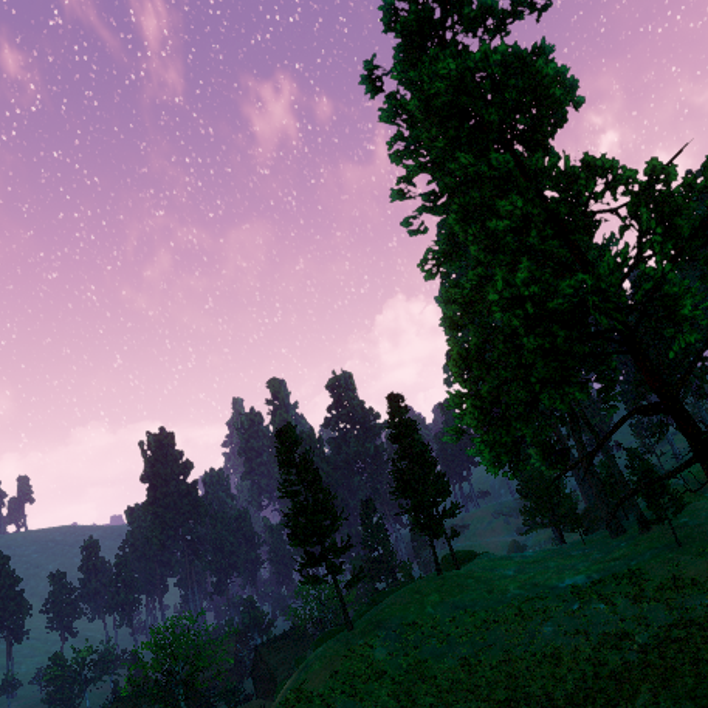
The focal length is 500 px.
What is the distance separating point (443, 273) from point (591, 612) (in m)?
33.0

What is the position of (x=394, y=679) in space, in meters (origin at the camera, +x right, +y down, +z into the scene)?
(2.66, 20.64, 30.43)

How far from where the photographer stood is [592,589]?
31.0 meters

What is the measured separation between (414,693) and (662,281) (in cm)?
3075

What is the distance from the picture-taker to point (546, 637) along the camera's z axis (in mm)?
28609

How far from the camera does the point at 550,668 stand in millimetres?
25894

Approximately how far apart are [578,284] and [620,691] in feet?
70.4

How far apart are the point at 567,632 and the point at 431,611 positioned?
10.3 meters

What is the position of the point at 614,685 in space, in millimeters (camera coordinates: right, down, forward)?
(12110, 15397, 21181)

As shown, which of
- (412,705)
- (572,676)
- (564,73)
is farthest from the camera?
(412,705)

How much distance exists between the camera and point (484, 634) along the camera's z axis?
31.5 meters

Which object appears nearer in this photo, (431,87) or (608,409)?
(431,87)

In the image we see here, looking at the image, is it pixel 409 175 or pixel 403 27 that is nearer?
pixel 409 175

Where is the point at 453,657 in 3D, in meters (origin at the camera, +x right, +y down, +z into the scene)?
(6.47, 19.55, 30.54)

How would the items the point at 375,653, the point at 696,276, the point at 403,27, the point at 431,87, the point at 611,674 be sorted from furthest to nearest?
the point at 696,276
the point at 375,653
the point at 611,674
the point at 403,27
the point at 431,87

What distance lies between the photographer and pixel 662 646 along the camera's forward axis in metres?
22.4

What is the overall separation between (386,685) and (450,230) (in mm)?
29355

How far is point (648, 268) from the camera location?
24.0 ft

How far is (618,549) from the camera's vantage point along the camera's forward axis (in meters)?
36.8

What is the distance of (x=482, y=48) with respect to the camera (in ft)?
32.7

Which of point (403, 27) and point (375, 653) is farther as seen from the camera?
point (375, 653)

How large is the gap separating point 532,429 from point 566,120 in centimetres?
749

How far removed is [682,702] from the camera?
1634 centimetres
